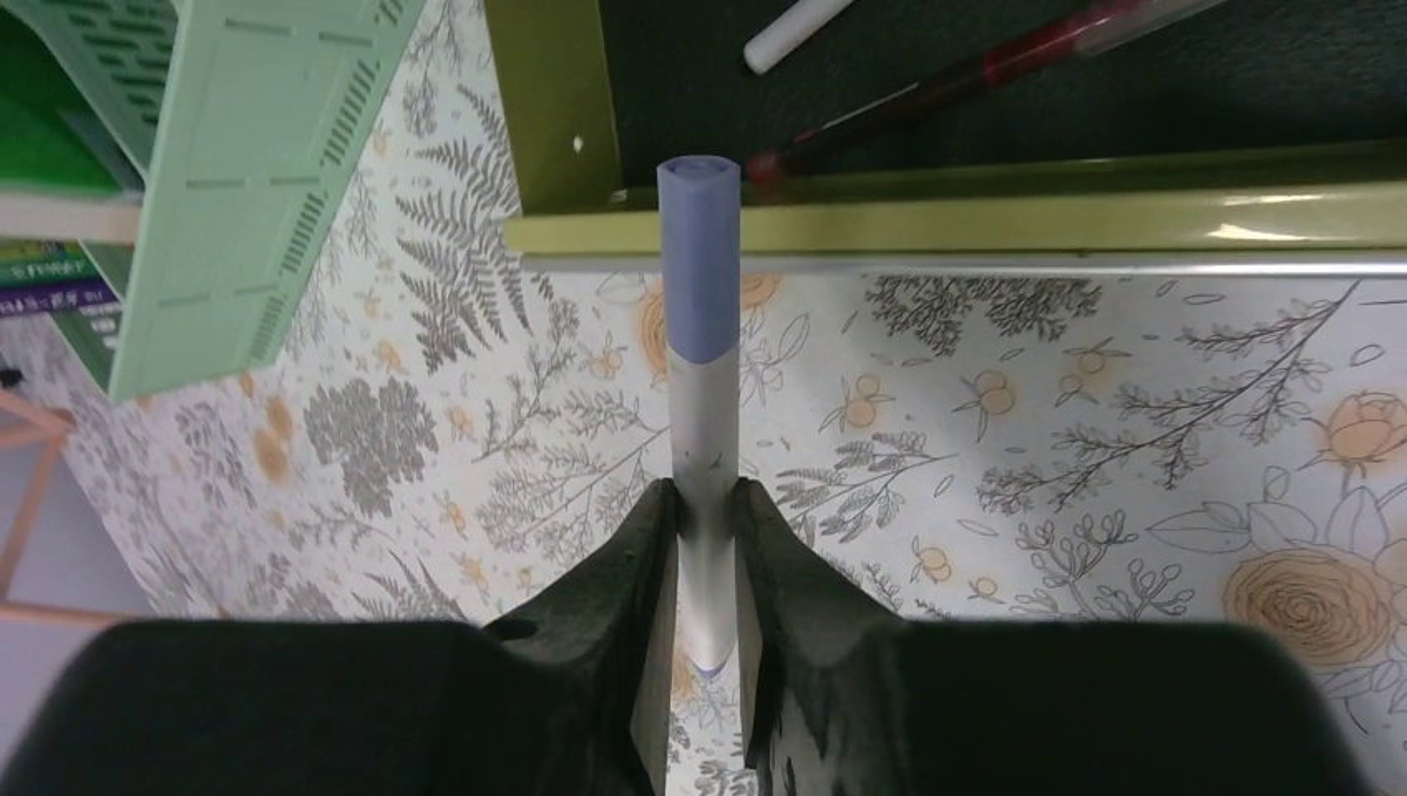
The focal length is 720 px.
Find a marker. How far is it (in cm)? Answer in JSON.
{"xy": [701, 181], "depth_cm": 10.1}
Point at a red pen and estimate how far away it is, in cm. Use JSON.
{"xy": [979, 70], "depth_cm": 18.8}
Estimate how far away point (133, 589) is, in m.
0.729
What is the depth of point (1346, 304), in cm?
18.2
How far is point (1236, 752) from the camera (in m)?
0.030
